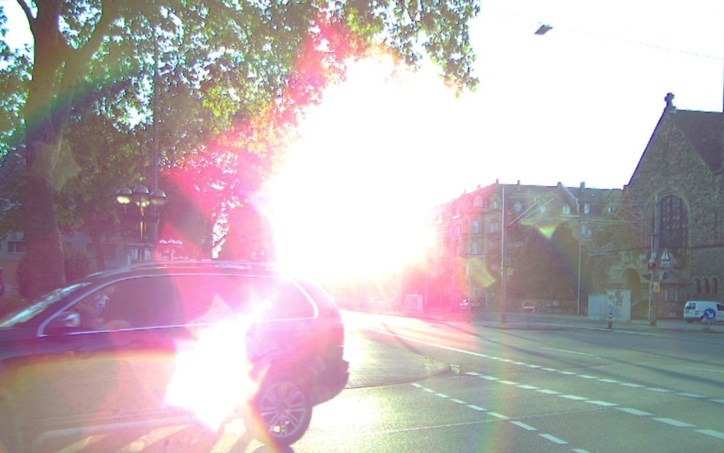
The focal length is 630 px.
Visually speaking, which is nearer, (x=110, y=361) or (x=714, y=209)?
(x=110, y=361)

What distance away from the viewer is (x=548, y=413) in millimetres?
8218

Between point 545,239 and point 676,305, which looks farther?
point 545,239

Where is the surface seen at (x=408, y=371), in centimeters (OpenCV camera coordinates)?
(88, 277, 1247)

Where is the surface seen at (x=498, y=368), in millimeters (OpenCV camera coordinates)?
(2937, 2990, 13957)

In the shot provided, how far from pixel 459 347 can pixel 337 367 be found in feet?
42.5

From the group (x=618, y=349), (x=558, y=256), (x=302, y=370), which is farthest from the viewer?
(x=558, y=256)

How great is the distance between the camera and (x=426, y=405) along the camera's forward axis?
8831 millimetres

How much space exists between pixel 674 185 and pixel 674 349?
52961mm

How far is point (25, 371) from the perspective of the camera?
4.64m

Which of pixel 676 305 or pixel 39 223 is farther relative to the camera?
pixel 676 305

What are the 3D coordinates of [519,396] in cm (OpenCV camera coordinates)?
(237, 249, 974)

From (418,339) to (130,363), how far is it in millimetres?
17600

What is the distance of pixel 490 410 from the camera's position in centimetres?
843

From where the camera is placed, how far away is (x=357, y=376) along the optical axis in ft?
21.9

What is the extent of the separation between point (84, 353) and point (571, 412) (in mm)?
6228

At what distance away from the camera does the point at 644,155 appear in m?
72.2

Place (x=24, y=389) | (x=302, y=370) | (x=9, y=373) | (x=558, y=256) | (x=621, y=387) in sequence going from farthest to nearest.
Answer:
(x=558, y=256), (x=621, y=387), (x=302, y=370), (x=24, y=389), (x=9, y=373)

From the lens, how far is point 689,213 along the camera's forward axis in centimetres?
6527

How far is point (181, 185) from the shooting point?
4867 cm

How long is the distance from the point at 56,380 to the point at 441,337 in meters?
19.4

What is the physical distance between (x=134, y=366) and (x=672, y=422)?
6391 mm

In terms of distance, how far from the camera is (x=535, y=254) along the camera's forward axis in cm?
7956
